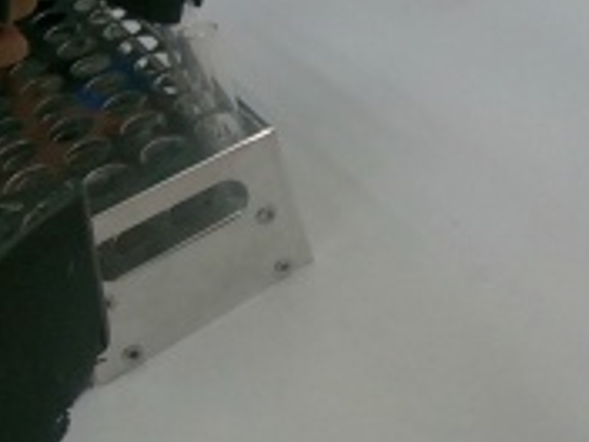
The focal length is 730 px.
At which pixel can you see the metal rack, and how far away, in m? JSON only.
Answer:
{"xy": [182, 209], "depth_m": 0.292}

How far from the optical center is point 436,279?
30.3 centimetres

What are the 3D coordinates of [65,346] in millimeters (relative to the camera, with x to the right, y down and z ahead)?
(-24, 13, 82)

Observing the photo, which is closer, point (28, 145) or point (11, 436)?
point (11, 436)

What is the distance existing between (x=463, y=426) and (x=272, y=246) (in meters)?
0.110

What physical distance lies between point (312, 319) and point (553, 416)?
10.5 cm

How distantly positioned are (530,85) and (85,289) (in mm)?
351

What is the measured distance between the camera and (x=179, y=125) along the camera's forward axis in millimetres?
295

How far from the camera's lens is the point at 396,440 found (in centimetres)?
25.3

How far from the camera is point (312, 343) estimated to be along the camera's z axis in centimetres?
29.4

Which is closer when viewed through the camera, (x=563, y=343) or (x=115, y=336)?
(x=563, y=343)

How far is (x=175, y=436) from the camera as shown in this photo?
27.8 cm

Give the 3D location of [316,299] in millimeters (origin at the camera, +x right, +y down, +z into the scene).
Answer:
(10, 33, 311)

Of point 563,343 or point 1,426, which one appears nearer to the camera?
point 1,426

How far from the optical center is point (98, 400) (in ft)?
0.983

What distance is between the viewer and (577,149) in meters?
0.342

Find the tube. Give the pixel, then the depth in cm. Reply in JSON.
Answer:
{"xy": [202, 65], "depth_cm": 27.9}

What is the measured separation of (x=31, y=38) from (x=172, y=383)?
0.196 metres

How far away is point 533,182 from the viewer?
332 millimetres
